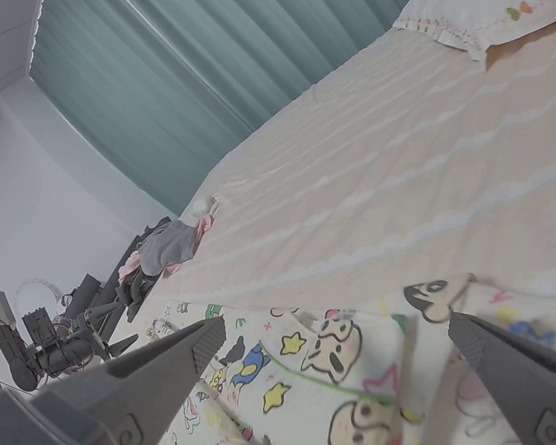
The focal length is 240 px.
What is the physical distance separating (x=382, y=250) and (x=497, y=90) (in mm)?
230

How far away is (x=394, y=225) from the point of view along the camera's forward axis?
0.197 metres

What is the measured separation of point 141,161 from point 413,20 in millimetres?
2562

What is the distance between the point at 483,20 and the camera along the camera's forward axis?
17.6 cm

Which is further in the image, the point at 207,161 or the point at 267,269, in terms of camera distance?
the point at 207,161

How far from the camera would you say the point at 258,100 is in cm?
155.7

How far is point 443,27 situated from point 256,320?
0.588 metres

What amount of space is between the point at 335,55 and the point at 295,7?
37.3 cm

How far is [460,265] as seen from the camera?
0.425 feet

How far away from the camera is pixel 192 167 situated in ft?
7.227

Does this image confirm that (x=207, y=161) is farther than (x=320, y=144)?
Yes

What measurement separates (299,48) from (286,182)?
123.9 centimetres

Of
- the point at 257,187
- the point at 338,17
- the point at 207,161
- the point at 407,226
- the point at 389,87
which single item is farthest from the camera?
the point at 207,161

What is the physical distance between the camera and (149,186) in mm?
2590

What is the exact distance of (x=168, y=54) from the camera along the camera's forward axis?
143.6cm

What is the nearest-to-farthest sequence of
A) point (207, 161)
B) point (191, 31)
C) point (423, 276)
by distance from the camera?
point (423, 276) < point (191, 31) < point (207, 161)

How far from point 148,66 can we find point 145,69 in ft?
0.156

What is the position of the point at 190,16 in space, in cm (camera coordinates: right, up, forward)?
(-64.1, 128.7, 121.3)

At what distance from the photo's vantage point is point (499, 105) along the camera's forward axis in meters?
0.160

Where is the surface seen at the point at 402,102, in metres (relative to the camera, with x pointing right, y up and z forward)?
(0.193, 0.192, 0.316)

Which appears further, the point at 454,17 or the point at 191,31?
the point at 191,31

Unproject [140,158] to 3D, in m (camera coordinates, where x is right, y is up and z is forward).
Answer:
(-1.426, 0.613, 2.290)

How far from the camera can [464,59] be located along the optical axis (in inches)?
9.79
